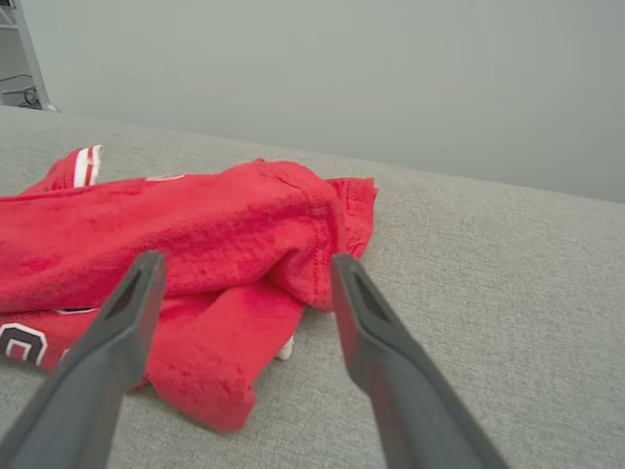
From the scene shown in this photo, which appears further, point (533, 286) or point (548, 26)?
point (548, 26)

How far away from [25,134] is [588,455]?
0.523 meters

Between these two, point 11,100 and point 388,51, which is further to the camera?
point 11,100

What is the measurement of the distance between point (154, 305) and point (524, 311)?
0.825 ft

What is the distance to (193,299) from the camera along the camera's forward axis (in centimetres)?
21.2

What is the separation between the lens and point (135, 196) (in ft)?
0.753

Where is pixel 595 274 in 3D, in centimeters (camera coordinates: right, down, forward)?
(19.1, 2.7, 31.9)

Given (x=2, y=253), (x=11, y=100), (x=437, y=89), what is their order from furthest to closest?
(x=11, y=100)
(x=437, y=89)
(x=2, y=253)

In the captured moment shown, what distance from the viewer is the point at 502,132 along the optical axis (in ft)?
1.945

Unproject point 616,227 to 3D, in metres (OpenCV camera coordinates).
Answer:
(0.242, -0.006, 0.376)

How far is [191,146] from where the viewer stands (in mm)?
411

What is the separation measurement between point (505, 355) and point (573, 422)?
41 mm

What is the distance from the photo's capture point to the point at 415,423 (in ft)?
0.233

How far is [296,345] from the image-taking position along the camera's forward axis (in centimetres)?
23.5

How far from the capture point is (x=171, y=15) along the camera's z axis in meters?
0.592

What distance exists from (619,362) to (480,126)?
0.399 metres

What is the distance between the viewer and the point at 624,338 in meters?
0.274

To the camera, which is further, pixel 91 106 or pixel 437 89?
pixel 91 106

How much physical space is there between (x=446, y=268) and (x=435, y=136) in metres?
0.361

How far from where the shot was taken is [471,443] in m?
0.066

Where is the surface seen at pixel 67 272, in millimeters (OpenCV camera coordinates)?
(-118, 19, 184)

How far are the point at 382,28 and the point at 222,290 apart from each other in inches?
18.09

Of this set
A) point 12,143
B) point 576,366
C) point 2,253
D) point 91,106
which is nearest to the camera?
point 2,253
